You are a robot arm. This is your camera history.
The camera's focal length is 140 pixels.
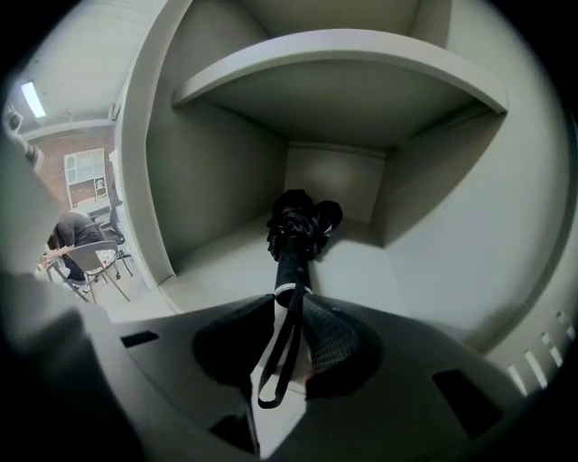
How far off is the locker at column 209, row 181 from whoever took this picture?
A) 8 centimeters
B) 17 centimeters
B
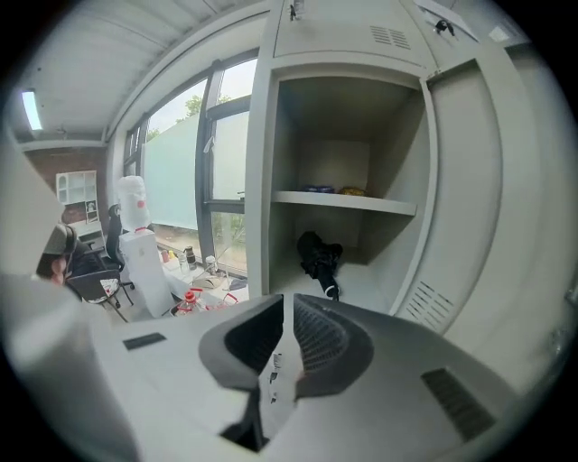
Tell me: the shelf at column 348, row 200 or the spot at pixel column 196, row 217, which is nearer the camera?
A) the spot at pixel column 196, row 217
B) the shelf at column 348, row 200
B
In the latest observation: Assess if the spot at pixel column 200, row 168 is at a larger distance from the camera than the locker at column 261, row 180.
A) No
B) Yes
B
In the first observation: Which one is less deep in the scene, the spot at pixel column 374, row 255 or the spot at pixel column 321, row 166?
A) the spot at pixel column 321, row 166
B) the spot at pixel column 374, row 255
B
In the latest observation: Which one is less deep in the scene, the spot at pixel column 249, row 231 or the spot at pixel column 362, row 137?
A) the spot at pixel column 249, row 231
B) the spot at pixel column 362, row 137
A
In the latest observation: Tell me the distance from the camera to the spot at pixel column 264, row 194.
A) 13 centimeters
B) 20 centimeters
B
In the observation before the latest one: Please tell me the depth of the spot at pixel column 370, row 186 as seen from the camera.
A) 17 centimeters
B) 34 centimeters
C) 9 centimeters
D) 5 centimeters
B
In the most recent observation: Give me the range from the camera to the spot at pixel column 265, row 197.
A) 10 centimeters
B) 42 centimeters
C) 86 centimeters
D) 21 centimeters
D
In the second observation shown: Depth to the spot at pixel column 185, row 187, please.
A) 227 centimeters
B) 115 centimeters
B
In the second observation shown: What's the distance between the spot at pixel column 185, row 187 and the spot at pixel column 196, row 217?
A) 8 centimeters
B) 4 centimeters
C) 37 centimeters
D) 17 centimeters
C
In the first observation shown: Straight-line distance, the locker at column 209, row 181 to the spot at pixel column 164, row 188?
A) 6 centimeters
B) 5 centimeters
A
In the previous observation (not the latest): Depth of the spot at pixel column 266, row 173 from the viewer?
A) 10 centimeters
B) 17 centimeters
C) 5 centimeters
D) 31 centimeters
D
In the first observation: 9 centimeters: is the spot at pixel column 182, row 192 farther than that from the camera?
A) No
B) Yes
B
